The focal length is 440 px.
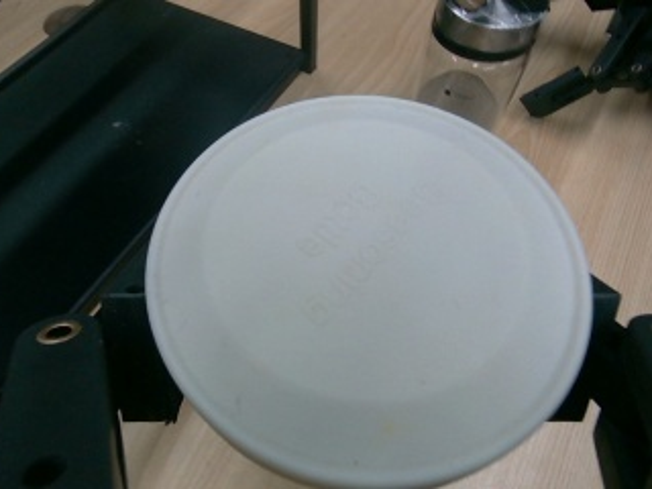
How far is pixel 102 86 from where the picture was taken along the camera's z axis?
35.5 cm

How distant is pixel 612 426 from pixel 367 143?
6.4 cm

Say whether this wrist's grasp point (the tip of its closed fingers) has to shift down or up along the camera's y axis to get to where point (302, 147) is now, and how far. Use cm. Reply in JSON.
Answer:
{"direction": "up", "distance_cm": 2.6}

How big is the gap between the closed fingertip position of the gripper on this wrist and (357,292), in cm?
4.1

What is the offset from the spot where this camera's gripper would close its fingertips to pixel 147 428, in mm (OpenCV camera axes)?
(-97, 89, 112)

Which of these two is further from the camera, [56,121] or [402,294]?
[56,121]

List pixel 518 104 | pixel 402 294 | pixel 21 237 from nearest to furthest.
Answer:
pixel 402 294, pixel 21 237, pixel 518 104

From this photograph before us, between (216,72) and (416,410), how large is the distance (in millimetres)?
361

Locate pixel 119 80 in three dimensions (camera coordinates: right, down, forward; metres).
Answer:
(-0.173, -0.137, 0.359)

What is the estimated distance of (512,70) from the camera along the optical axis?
29.6 centimetres

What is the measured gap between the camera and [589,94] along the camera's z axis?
1.318ft

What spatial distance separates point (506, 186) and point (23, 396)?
0.279 ft

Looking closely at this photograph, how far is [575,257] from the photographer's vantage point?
7.8 centimetres

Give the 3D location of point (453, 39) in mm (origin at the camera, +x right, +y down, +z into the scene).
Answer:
(81, -131, 286)

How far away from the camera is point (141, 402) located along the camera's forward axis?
0.079m

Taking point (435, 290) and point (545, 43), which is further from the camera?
point (545, 43)

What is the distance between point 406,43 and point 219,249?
0.387 m

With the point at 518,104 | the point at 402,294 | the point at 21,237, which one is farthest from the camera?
the point at 518,104

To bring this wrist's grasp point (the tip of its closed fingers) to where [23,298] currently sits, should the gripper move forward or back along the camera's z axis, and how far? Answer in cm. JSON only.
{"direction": "forward", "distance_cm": 14.4}

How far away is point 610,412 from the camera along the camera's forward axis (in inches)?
2.95

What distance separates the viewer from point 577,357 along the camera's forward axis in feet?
0.230

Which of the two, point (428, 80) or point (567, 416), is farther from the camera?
point (428, 80)

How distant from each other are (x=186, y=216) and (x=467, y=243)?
0.163 ft

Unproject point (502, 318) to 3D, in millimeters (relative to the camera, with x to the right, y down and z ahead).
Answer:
(28, 12, 72)

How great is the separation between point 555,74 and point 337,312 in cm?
43.0

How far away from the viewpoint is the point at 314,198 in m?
0.081

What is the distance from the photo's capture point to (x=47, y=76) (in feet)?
1.180
